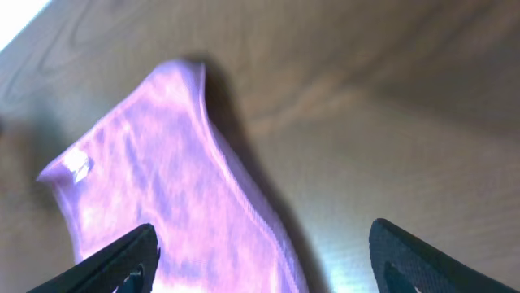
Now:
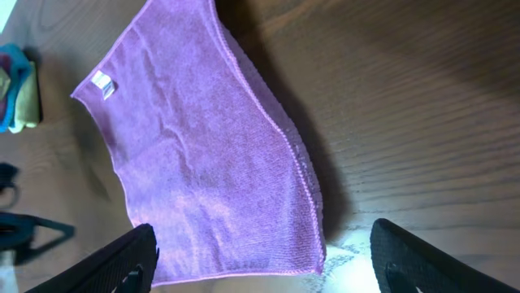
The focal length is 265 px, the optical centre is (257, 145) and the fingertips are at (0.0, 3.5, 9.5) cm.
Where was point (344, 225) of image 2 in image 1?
out of view
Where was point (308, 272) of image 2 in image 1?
out of view
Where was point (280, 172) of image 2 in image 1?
[265, 262]
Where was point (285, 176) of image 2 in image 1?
[270, 266]
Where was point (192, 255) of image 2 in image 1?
out of view
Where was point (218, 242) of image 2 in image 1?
out of view
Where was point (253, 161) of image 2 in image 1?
[238, 250]
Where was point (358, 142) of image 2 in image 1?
[338, 236]
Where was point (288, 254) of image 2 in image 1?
out of view
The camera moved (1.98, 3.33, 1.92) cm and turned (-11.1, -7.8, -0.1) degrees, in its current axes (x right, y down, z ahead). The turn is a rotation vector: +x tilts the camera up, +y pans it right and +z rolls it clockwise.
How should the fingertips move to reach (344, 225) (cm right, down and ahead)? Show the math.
Match in image 1: out of view, so can't triangulate
Depth ≈ 19.9 cm
Right of the camera = (x - centre x) · depth / focal length = (344 - 257) · 19.9 / 265 = 6.5 cm
Down from the camera = (y - centre y) · depth / focal length = (225 - 145) · 19.9 / 265 = 6.0 cm
From the fingertips = (right, down, depth) - fingertips = (6.5, 6.0, 19.9) - (0.0, 3.5, 9.5) = (6.5, 2.5, 10.4) cm
Would the fingertips close on that exact spot? no
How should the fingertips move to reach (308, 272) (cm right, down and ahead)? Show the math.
Match in image 1: out of view, so can't triangulate
Depth ≈ 19.4 cm
Right of the camera = (x - centre x) · depth / focal length = (308 - 257) · 19.4 / 265 = 3.7 cm
Down from the camera = (y - centre y) · depth / focal length = (272 - 145) · 19.4 / 265 = 9.3 cm
From the fingertips = (right, down, depth) - fingertips = (3.7, 9.3, 19.4) - (0.0, 3.5, 9.5) = (3.7, 5.8, 9.9) cm
Would the fingertips close on that exact spot? no
